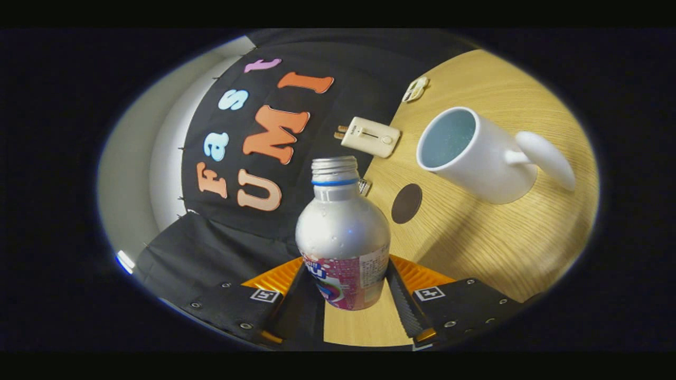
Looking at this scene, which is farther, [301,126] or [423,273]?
[301,126]

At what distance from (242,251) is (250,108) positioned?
1.176 m

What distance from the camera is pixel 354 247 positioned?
0.315 ft

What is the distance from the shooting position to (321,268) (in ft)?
0.340

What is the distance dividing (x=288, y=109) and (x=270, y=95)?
15.5cm

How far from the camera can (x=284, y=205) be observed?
3.655ft

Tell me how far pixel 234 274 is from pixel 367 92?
1604mm

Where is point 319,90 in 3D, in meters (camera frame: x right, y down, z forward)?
(-0.115, -0.617, 0.710)

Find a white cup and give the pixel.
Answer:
(470, 152)

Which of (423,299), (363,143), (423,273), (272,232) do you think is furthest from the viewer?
(272,232)

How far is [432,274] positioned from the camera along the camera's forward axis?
99mm

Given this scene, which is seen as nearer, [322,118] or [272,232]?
[322,118]

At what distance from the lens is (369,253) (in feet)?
0.328

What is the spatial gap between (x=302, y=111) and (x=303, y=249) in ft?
2.918

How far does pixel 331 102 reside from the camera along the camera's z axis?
0.751m

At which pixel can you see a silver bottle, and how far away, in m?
(343, 232), 0.097 m

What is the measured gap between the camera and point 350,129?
1.678 ft

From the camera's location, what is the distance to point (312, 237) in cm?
10.0

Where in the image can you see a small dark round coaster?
[405,203]

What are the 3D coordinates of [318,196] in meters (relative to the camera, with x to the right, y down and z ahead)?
(-0.014, -0.001, 0.105)

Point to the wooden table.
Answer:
[475, 237]
